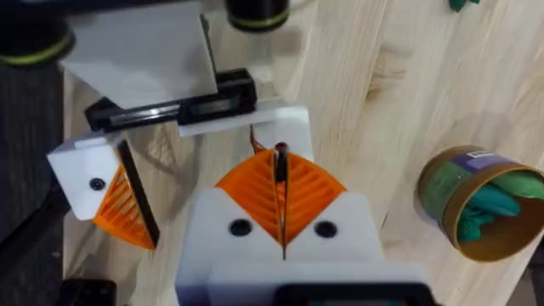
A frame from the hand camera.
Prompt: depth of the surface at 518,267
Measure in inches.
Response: The distance between the lens and the surface at 518,267 is 22.4 inches.

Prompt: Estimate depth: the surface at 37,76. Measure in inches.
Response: The surface at 37,76 is at a depth of 44.5 inches.

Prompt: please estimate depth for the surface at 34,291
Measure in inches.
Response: From the lens, the surface at 34,291 is about 57.3 inches away.

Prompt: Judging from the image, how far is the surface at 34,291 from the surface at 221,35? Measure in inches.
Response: The estimated distance from the surface at 221,35 to the surface at 34,291 is 68.1 inches.

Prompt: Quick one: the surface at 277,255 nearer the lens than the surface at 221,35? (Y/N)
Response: Y

